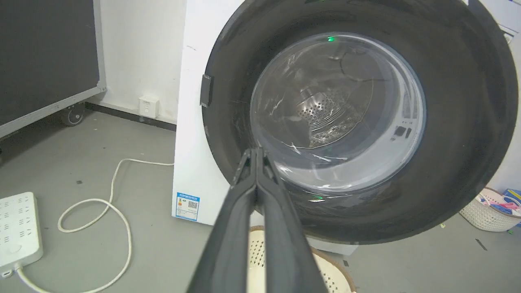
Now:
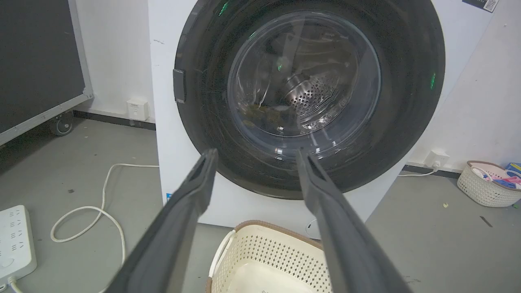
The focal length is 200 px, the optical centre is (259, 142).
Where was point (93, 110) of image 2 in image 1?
[104, 103]
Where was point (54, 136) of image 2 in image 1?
[64, 126]
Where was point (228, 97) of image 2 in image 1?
[250, 105]
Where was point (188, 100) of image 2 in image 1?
[212, 105]
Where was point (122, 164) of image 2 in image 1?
[130, 159]
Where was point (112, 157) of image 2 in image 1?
[121, 151]
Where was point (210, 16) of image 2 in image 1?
[244, 29]
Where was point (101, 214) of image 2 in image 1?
[108, 207]
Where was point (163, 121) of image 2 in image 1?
[184, 122]
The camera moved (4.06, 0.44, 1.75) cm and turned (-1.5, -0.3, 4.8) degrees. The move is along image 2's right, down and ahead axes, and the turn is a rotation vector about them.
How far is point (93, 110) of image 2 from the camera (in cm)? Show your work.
Same point in image 1: (104, 103)
Lens distortion: too large to triangulate
Estimated depth ≈ 109.1 cm
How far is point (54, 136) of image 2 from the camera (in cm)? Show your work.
Same point in image 1: (64, 126)
Lens distortion: too large to triangulate
Estimated depth ≈ 94.2 cm
